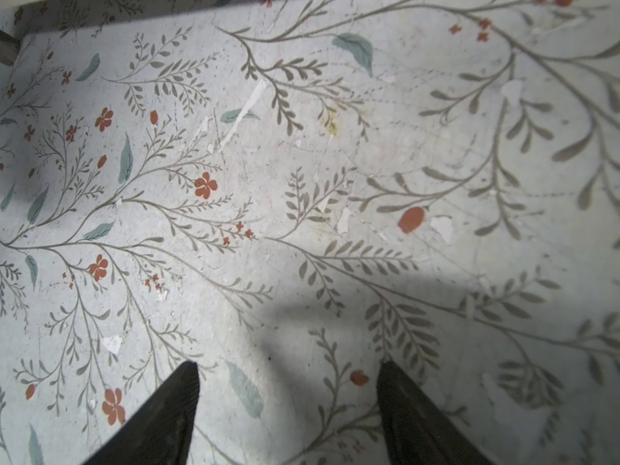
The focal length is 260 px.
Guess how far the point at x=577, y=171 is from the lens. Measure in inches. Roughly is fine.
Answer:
4 inches
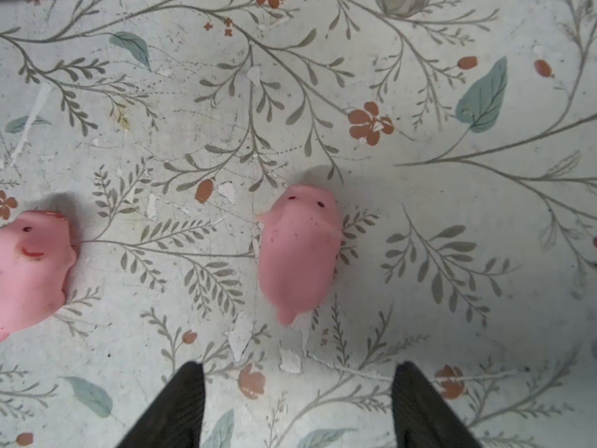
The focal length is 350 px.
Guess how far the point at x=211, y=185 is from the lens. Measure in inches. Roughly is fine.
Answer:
6 inches
